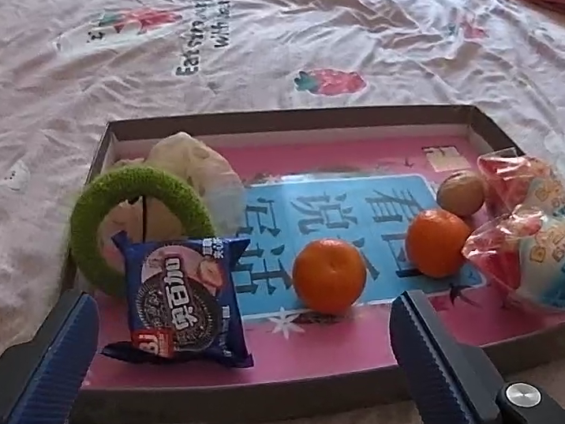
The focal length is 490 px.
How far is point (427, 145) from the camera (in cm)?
37.9
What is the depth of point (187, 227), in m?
0.25
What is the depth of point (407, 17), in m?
0.64
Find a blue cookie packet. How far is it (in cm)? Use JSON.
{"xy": [179, 283], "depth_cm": 21.9}
